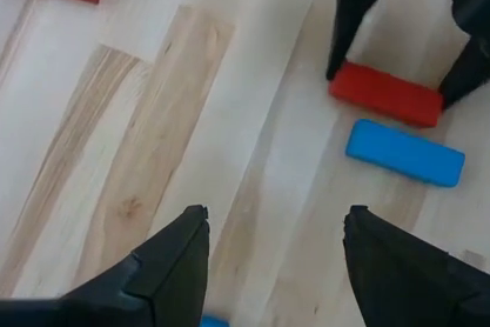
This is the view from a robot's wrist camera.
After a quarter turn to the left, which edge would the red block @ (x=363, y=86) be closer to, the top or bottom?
top
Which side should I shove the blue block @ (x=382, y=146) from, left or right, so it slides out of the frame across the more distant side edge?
right
